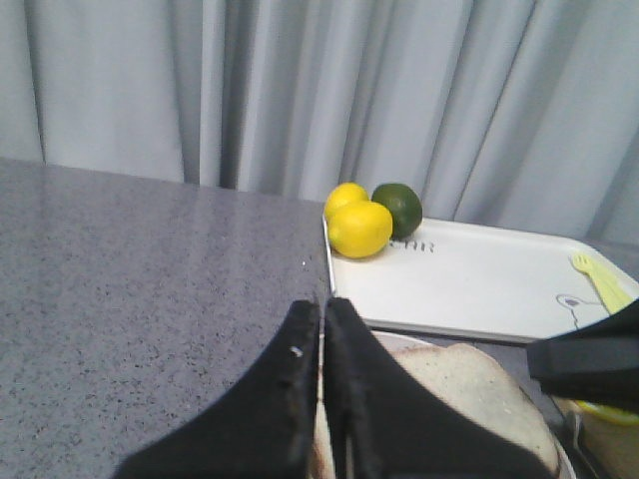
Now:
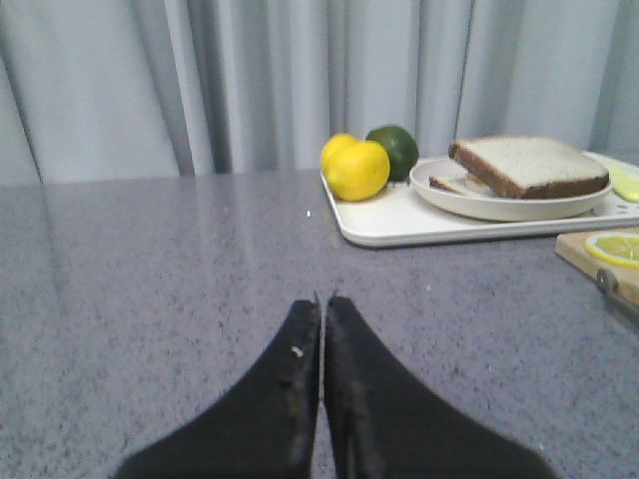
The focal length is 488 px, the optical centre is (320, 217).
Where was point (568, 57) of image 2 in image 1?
[585, 145]
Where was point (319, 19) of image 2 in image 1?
[352, 61]
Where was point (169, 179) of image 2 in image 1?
[172, 183]
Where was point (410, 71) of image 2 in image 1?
[430, 130]
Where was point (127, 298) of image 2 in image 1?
[111, 342]
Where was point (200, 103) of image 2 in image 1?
[218, 117]
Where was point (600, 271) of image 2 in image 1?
[571, 413]
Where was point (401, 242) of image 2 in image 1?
[388, 326]
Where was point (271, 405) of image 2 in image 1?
on the gripper
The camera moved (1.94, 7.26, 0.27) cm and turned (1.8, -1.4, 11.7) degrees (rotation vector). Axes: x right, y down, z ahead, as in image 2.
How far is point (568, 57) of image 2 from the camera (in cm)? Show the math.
Match in image 1: (585, 145)
Lens distortion: small
Without the rotation = (585, 145) rotated by (-1.8, 1.4, -11.7) degrees = (580, 106)
Shift in y = 106 - 57 = 49 px
Pixels from centre = 106 - 217 = -111 px
Depth = (focal length * move down - pixels from centre * move ahead) / shift = (488 * 7.26 - (-111) * 0.27) / 49 = (3542.88 - (-29.97)) / 49 = 3572.85 / 49 = 72.9 cm
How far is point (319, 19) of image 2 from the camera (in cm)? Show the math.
Match in image 1: (352, 61)
Lens distortion: small
Without the rotation = (352, 61) rotated by (-1.8, 1.4, -11.7) degrees = (333, 73)
Shift in y = 73 - 19 = 54 px
Pixels from centre = 73 - 217 = -144 px
Depth = (focal length * move down - pixels from centre * move ahead) / shift = (488 * 7.26 - (-144) * 0.27) / 54 = (3542.88 - (-38.88)) / 54 = 3581.76 / 54 = 66.3 cm
